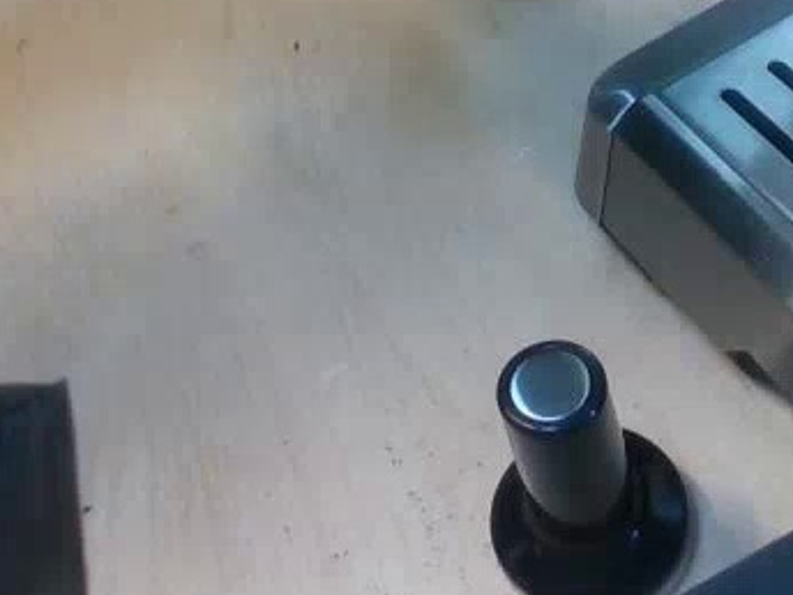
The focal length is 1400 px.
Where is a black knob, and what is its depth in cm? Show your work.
Pixel: (588, 515)
Edge pixels: (501, 484), (683, 484)
Size in pixels = 683 - 501 = 182 px
Physical size: about 4.5 cm
Depth = focal length * physical size / size in pixels = 1400 * 4.5 / 182 = 34.6 cm
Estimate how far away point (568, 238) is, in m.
0.423
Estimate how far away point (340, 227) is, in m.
0.444
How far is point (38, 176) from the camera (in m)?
0.489
